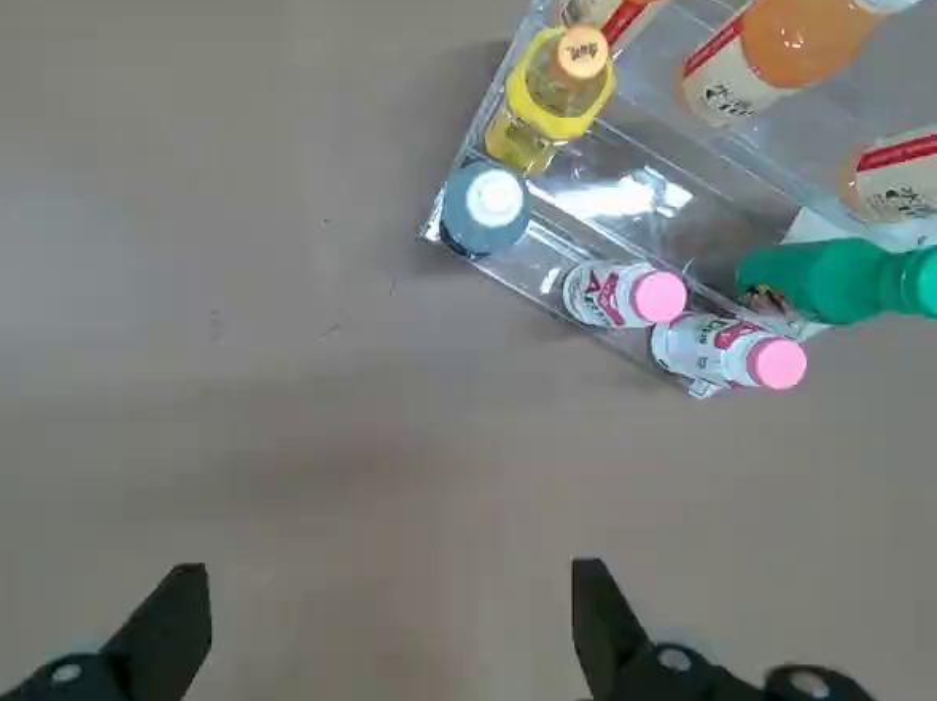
Q: Please give the three-axis offset from the jaws to the orange bottle @ (804,29). Tell me briefly.
A: Looks like 0.199 m right, 0.199 m up and 0.182 m forward.
Q: Does aligning the hand with the paler yellow bottle @ (560,83) involve moving right? Return a boolean.
A: true
Q: tcp to the paler yellow bottle @ (560,83) along the approach axis, how far
Tell me briefly.
A: Looks like 0.217 m.
Q: What vertical correction in the tool frame aligns the tool tip with the paler yellow bottle @ (560,83)? Answer in a sentence.
A: Nudge it 0.183 m up.
